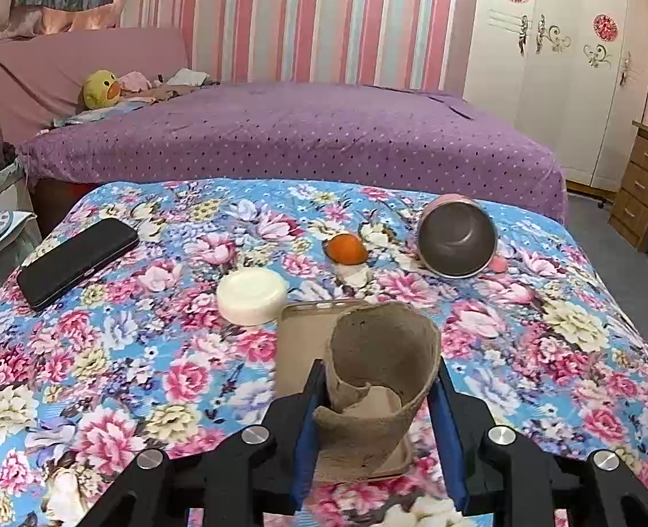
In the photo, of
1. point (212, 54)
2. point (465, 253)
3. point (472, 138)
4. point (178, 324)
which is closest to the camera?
point (178, 324)

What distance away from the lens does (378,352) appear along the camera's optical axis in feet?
0.366

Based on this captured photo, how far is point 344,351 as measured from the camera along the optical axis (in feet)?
0.367

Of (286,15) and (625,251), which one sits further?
(286,15)

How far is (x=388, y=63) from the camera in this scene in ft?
8.234

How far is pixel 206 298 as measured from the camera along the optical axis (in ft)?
0.987

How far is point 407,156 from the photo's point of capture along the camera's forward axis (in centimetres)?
95.6

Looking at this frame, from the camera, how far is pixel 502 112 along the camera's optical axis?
2.041m

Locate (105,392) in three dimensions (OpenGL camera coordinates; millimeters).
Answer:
(-161, -88, -208)

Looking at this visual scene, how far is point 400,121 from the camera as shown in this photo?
1.062 meters

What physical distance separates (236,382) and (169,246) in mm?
200

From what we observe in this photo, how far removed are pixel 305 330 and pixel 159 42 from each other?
287.5 centimetres

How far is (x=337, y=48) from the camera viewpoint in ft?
8.150

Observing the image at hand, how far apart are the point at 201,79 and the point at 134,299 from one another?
9.077 feet

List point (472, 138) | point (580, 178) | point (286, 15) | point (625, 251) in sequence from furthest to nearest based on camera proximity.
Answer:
1. point (286, 15)
2. point (580, 178)
3. point (625, 251)
4. point (472, 138)

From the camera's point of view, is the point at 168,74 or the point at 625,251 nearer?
the point at 625,251

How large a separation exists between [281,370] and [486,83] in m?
2.391

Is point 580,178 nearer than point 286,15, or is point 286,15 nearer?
point 580,178

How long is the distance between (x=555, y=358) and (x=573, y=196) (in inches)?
102.19

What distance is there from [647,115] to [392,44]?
7.148 ft

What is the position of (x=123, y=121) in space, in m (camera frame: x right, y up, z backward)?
(-0.829, 0.570, -1.195)

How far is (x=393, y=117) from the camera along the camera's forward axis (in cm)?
113.6

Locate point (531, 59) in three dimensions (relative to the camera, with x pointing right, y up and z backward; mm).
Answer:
(1324, 1412, -1806)
